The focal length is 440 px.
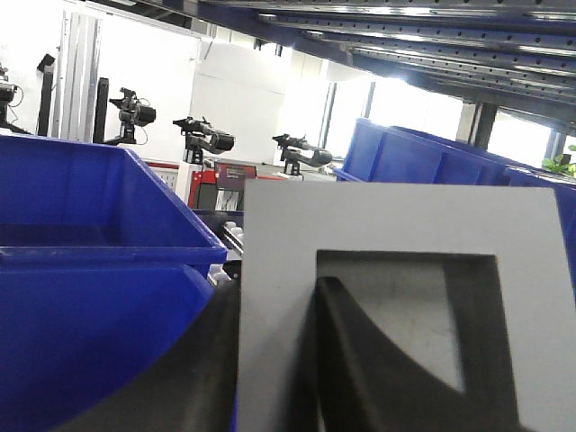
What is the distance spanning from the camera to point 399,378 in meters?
0.07

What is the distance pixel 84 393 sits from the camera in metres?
0.48

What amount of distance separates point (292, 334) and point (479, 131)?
4.633 feet

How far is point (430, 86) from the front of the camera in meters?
1.35

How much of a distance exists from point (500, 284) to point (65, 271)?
0.40 metres

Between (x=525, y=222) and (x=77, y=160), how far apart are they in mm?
828

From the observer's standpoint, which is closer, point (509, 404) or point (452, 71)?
point (509, 404)

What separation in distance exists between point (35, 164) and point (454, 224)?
32.41 inches

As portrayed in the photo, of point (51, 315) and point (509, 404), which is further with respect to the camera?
point (51, 315)

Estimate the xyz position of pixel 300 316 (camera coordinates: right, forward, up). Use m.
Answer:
(0.006, 0.115, -0.030)

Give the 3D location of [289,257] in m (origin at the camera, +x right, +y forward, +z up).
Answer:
(0.003, 0.121, -0.016)

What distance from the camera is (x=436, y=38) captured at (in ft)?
2.25

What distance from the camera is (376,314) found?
0.13 meters

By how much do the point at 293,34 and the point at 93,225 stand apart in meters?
0.68

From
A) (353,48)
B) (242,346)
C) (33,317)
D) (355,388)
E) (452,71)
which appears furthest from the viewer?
(353,48)

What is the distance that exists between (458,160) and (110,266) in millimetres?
784

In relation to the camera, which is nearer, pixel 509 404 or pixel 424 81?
pixel 509 404

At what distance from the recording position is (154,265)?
0.48 m

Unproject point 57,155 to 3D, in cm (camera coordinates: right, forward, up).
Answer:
(-39.4, 81.0, 7.7)

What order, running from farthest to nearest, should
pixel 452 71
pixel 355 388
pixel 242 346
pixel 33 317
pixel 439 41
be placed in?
pixel 452 71 > pixel 439 41 > pixel 33 317 > pixel 242 346 > pixel 355 388

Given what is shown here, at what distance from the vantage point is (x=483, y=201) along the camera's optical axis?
5.17 inches

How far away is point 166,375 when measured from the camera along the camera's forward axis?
74 millimetres

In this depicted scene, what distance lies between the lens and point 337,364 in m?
0.09
